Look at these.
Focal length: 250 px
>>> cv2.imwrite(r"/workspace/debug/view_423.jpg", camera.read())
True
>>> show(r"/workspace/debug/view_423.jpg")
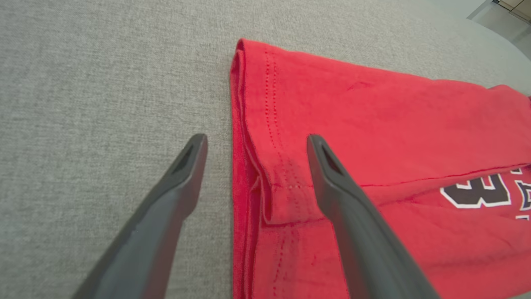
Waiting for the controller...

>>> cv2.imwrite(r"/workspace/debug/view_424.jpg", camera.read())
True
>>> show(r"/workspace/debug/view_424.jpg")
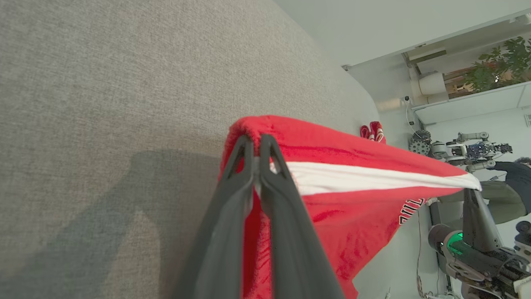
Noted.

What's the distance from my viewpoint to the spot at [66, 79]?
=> Estimated at 4.8 inches.
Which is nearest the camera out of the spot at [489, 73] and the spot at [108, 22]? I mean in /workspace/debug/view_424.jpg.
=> the spot at [108, 22]
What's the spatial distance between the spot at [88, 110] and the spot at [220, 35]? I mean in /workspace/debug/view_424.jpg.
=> Roughly 5.3 inches.
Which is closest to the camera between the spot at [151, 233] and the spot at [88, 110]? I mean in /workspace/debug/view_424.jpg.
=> The spot at [88, 110] is in front.
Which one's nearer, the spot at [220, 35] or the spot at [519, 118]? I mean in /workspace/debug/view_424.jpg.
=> The spot at [220, 35], I think.
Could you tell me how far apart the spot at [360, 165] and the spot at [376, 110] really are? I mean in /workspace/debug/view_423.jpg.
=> Just about 1.8 inches.
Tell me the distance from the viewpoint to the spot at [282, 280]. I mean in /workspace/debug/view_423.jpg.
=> The camera is 4.5 inches from the spot at [282, 280].
